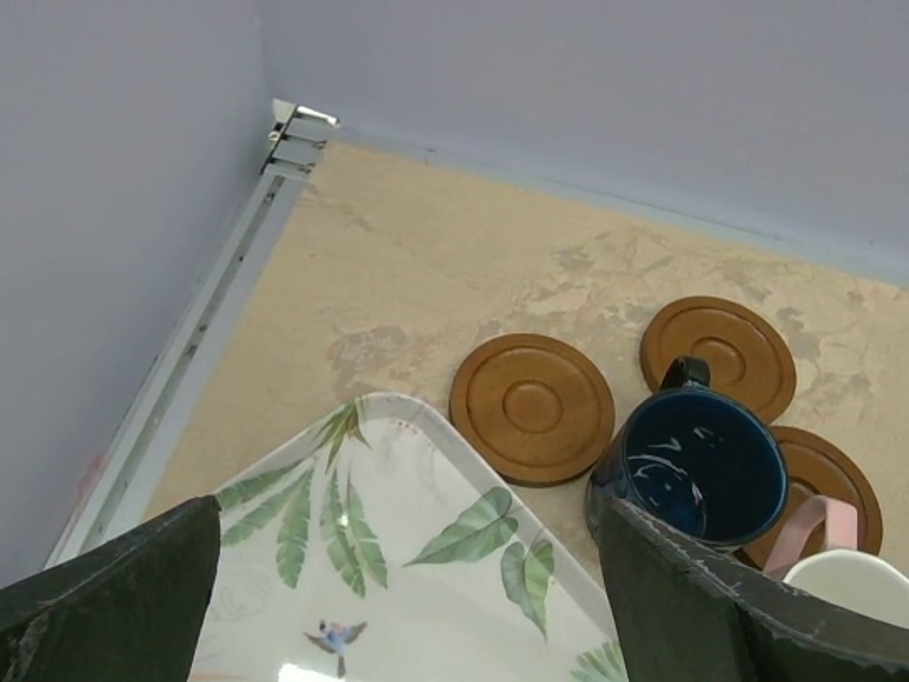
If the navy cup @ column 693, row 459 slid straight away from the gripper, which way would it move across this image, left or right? right
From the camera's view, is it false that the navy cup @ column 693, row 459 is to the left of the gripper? yes
